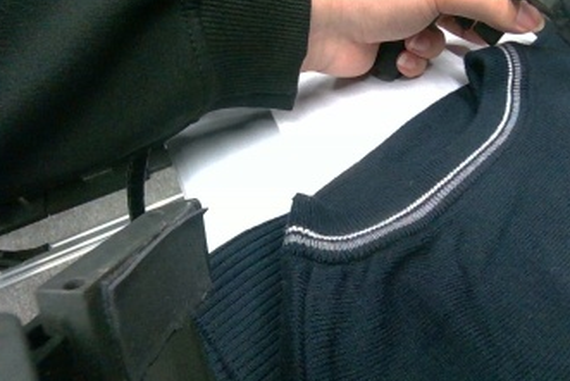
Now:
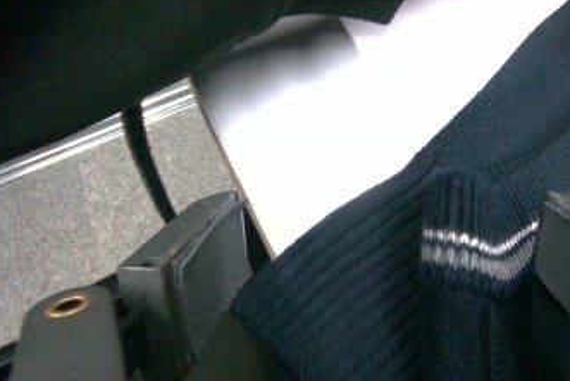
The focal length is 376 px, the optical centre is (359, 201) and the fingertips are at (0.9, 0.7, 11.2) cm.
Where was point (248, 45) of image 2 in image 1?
[207, 129]
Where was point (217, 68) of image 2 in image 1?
[186, 144]
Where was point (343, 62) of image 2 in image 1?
[268, 138]
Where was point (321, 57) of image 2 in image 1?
[253, 135]
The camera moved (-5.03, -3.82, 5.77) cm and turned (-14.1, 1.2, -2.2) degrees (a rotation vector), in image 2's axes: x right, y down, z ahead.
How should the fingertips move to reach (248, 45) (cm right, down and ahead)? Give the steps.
Same point in image 1: (207, 129)
Lens distortion: small
Without the rotation = (207, 129) rotated by (14.1, -1.2, 2.2) degrees = (189, 18)
Disparity in x = 189 - 248 = -59 px
Pixels from centre = 189 - 359 = -170 px
Depth = (focal length × move right - pixels from centre × move ahead) / disparity = (376 × (-5.03) - (-170) × 5.77) / (-59) = (-1891.28 - (-980.9)) / (-59) = -910.38 / (-59) = 15.4 cm
Right of the camera = (x - centre x) × depth / focal length = (248 - 359) × 15.4 / 376 = -4.5 cm
Down from the camera = (y - centre y) × depth / focal length = (45 - 201) × 15.4 / 376 = -6.4 cm
Offset = (right, down, depth) - fingertips = (-4.5, -6.4, 15.4) - (0.9, 0.7, 11.2) = (-5.4, -7.1, 4.2) cm
Between the fingers? no
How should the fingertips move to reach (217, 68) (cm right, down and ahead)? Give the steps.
Same point in image 1: (186, 144)
Lens distortion: small
Without the rotation = (186, 144) rotated by (14.1, -1.2, 2.2) degrees = (167, 35)
Disparity in x = 167 - 217 = -50 px
Pixels from centre = 167 - 359 = -192 px
Depth = (focal length × move right - pixels from centre × move ahead) / disparity = (376 × (-5.03) - (-192) × 5.77) / (-50) = (-1891.28 - (-1107.84)) / (-50) = -783.44 / (-50) = 15.7 cm
Right of the camera = (x - centre x) × depth / focal length = (217 - 359) × 15.7 / 376 = -5.9 cm
Down from the camera = (y - centre y) × depth / focal length = (68 - 201) × 15.7 / 376 = -5.6 cm
Offset = (right, down, depth) - fingertips = (-5.9, -5.6, 15.7) - (0.9, 0.7, 11.2) = (-6.8, -6.3, 4.5) cm
Between the fingers? no
